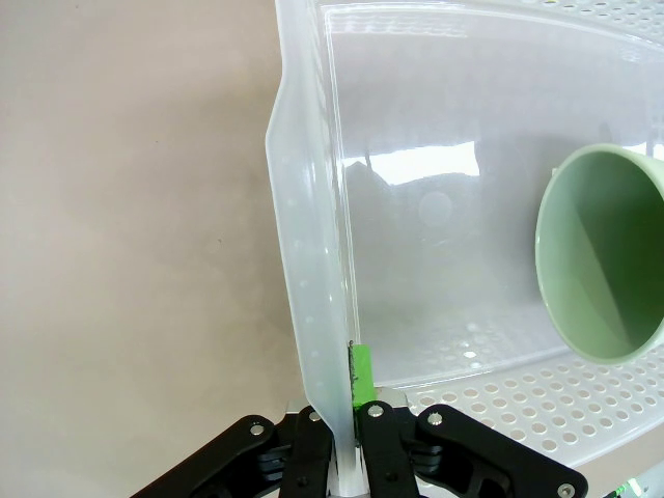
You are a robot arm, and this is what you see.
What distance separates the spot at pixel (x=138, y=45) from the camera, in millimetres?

134mm

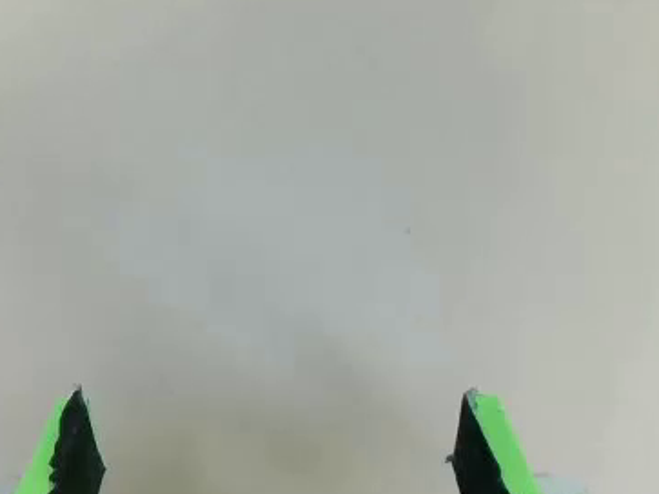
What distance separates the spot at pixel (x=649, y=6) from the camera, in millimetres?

324mm

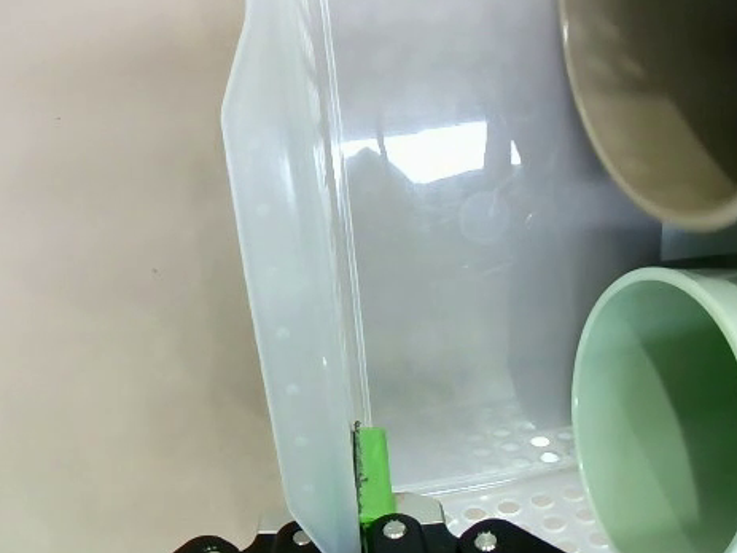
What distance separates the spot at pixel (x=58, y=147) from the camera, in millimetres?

146mm

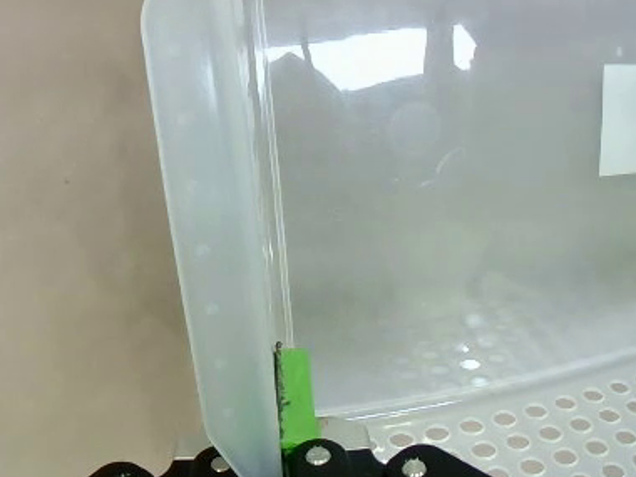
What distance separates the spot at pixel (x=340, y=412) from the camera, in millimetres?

199mm

